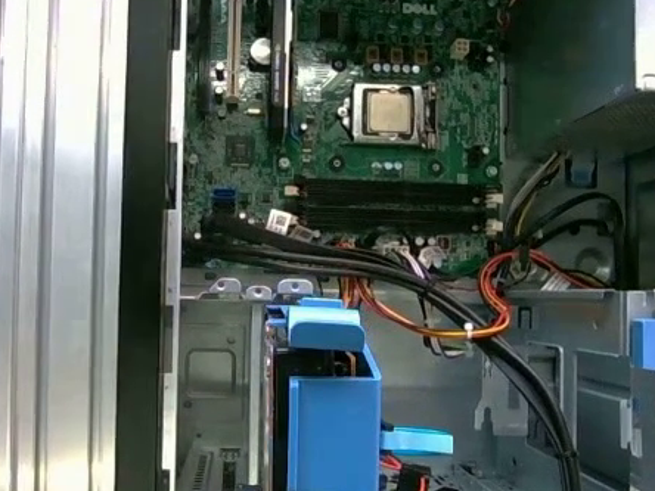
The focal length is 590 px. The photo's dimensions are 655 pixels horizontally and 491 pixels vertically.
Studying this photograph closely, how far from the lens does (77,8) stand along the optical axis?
435 millimetres

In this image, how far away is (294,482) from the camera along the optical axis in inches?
4.65

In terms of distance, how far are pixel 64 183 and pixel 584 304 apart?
359 millimetres

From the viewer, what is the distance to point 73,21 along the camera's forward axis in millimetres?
433

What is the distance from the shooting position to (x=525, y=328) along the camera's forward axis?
15.87 inches

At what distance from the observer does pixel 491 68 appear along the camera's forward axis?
1.518 feet

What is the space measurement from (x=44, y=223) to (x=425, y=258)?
0.281 m

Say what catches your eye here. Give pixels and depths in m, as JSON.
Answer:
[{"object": "disk", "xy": [334, 406], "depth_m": 0.120}, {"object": "motherboard", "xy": [350, 83], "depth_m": 0.443}]

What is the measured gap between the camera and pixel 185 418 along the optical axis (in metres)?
0.415

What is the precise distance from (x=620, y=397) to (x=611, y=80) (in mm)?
173

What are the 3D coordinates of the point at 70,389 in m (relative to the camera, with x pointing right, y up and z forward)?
(-0.189, -0.106, 0.408)

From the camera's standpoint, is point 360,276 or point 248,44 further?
point 248,44

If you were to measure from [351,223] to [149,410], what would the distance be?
0.221 metres

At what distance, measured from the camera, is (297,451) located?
11.8 centimetres

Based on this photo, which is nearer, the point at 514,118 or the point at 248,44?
the point at 248,44

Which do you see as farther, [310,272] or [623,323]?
[310,272]

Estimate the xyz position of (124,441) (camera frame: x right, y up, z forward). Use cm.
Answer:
(-9.1, -8.8, 24.9)

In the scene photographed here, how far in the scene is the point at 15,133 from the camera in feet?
1.378
